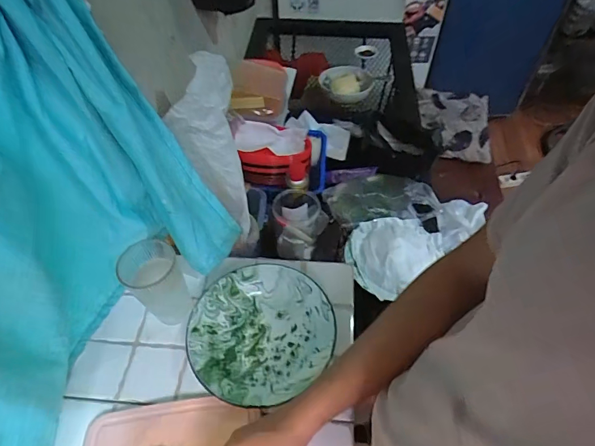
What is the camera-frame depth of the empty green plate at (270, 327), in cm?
59.6
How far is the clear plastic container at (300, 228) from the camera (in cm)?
87.5
